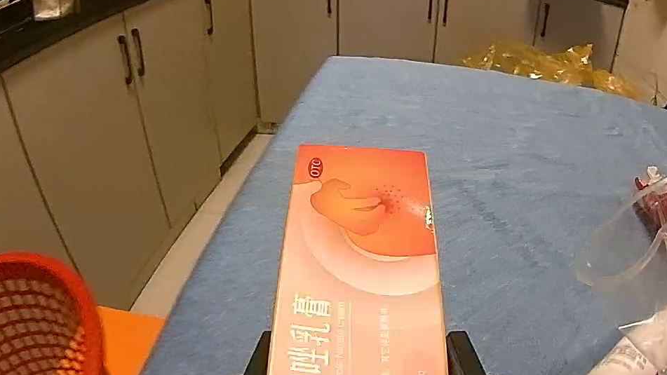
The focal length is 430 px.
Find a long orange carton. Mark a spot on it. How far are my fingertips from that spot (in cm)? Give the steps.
Where the fingertips would meet: pixel (363, 342), depth ≈ 13.1 cm
Long orange carton: pixel (360, 298), depth ≈ 11.3 cm
Forward = object depth − fingertip depth = 11.3 − 13.1 = -1.8 cm
Right of the fingertips ≈ -0.1 cm
Down from the fingertips ≈ -1.7 cm
Straight-line distance = √(forward² + right² + down²) = √((-1.8)² + (-0.1)² + (-1.7)²) = 2.5 cm
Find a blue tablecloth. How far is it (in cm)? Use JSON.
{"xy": [508, 158], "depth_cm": 32.6}
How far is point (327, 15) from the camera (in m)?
1.449
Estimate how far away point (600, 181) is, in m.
0.311
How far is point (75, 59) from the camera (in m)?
0.694
